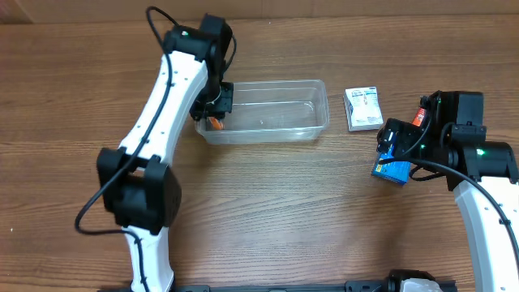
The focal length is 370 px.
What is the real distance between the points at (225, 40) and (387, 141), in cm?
34.7
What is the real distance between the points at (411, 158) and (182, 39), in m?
0.443
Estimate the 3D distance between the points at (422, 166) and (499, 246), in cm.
25.1
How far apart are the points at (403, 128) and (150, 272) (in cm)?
49.6
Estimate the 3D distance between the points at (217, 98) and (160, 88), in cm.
19.9
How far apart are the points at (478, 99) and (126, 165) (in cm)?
50.7
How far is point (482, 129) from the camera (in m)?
0.536
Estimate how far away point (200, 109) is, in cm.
72.1
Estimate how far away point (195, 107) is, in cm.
72.2
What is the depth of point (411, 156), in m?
0.660
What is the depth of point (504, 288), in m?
0.408
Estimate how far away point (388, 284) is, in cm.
70.1
